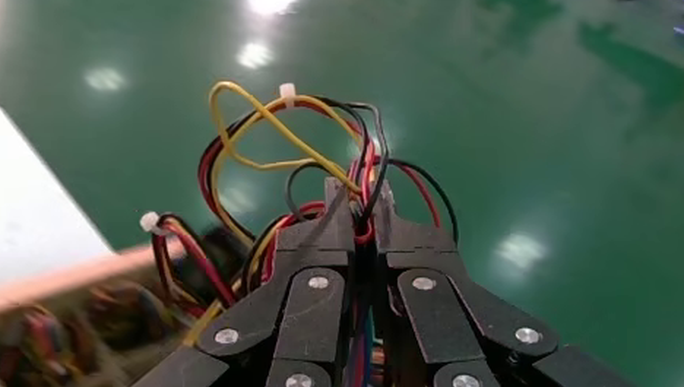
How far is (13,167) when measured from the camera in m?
1.08

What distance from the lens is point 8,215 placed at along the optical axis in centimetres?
99.5

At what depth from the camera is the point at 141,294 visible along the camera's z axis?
1.924ft

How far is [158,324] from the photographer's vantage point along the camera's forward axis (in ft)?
1.95

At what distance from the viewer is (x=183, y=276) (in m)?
0.64

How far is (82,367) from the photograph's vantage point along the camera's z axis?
546 millimetres

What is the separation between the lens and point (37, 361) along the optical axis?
0.52 m

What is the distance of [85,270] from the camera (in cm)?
62.3

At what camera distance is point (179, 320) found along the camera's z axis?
61.9 centimetres
